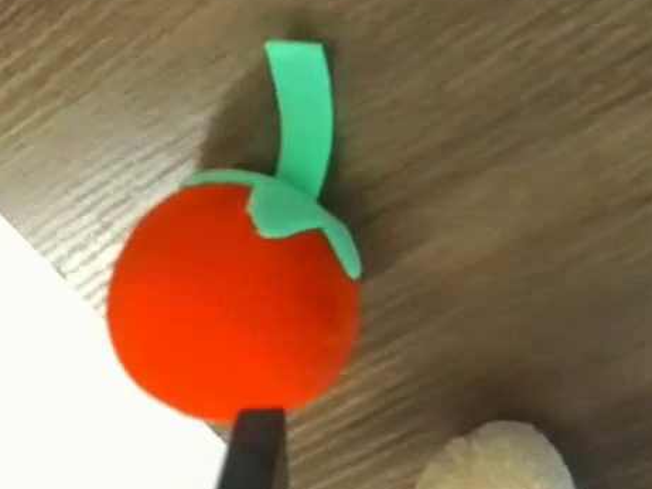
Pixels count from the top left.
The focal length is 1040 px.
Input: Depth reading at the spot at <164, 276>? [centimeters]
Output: The camera is separated from the spot at <164, 276> by 19.9 centimetres.
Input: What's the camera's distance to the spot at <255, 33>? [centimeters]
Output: By my estimate, the spot at <255, 33> is 21.5 centimetres from the camera.
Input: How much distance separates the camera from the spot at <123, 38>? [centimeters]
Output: In this image, the depth of the spot at <123, 38> is roughly 22.4 centimetres.
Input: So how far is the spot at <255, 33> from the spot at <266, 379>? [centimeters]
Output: The 3D distance between the spot at <255, 33> and the spot at <266, 379> comes to 7.0 centimetres.
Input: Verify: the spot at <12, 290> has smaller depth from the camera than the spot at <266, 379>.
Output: No
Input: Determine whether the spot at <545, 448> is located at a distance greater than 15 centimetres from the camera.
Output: Yes
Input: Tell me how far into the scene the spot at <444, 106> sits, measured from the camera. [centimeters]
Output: Along the camera's viewing axis, the spot at <444, 106> is 21.2 centimetres out.
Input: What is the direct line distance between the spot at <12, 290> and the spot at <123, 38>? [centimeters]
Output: Taking depth into account, the spot at <12, 290> and the spot at <123, 38> are 106.2 centimetres apart.
